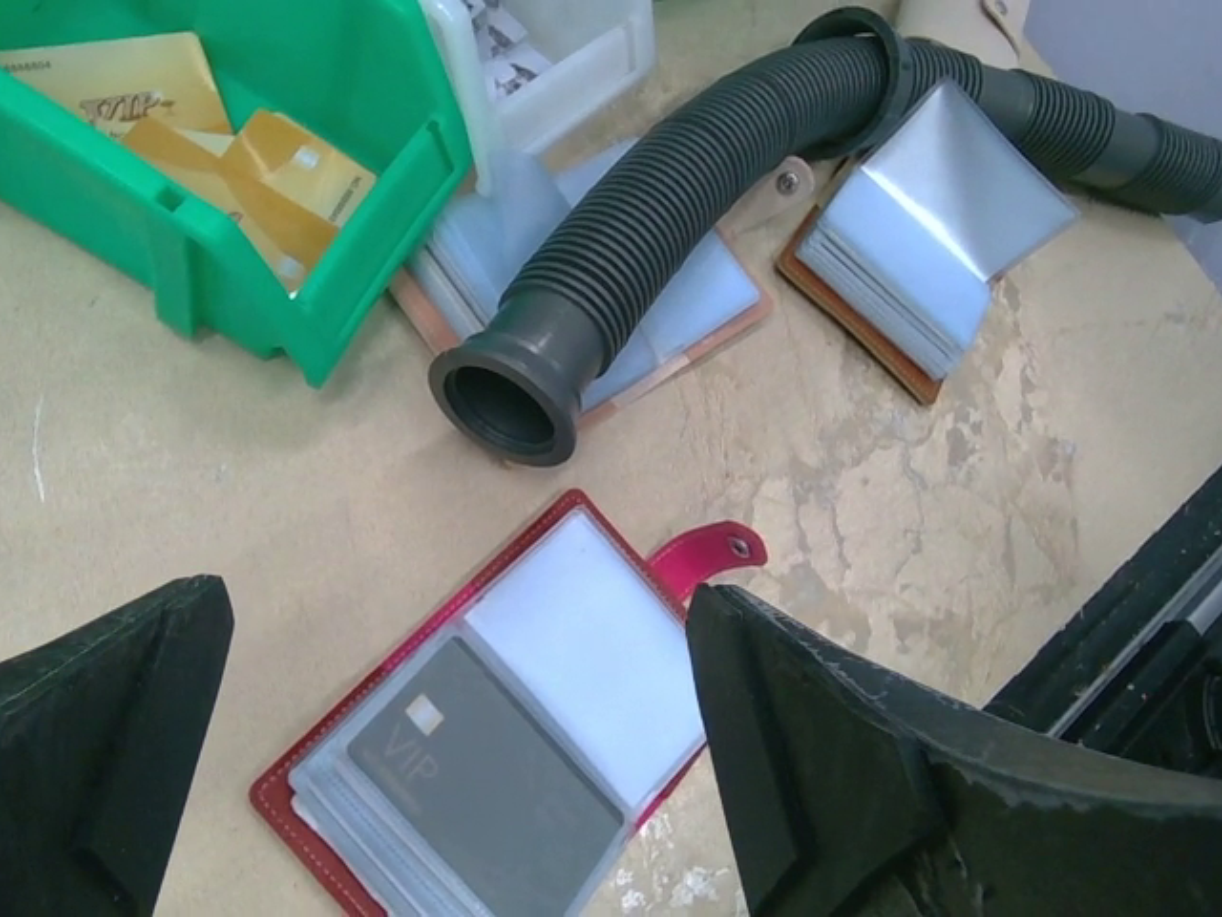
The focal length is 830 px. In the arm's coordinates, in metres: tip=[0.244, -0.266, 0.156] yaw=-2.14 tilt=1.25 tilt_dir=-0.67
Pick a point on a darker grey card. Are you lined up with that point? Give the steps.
Darker grey card: pixel (461, 759)
Where the gripper would land, going straight down: (346, 692)
Offset right in the picture ~ 0.036 m
Offset up in the picture ~ -0.021 m
Picture right, in the arm's axes = (cos(yaw), sin(yaw)) = (cos(-2.14), sin(-2.14)) = (-0.539, -0.842)
Picture up, in the arm's axes = (-sin(yaw), cos(yaw)) = (0.842, -0.539)
Move = offset right * picture right + offset up * picture up = 0.036 * (-0.539, -0.842) + (-0.021) * (0.842, -0.539) = (-0.037, -0.019) m
Goal = tip + move = (0.244, -0.266) + (-0.037, -0.019) = (0.207, -0.285) m
Length of the move = sqrt((-0.037)**2 + (-0.019)**2) = 0.042 m
Lined up (within 0.02 m)? 0.042 >= 0.02, so no
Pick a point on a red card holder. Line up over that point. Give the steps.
Red card holder: pixel (715, 549)
Where the gripper would land, going straight down: (346, 692)
Offset right in the picture ~ 0.132 m
Offset up in the picture ~ 0.056 m
Picture right, in the arm's axes = (cos(yaw), sin(yaw)) = (cos(-2.14), sin(-2.14)) = (-0.539, -0.842)
Picture up, in the arm's axes = (-sin(yaw), cos(yaw)) = (0.842, -0.539)
Move = offset right * picture right + offset up * picture up = 0.132 * (-0.539, -0.842) + 0.056 * (0.842, -0.539) = (-0.024, -0.141) m
Goal = tip + move = (0.244, -0.266) + (-0.024, -0.141) = (0.220, -0.407) m
Length of the move = sqrt((-0.024)**2 + (-0.141)**2) = 0.143 m
Lined up already (within 0.02 m)? 0.143 >= 0.02, so no
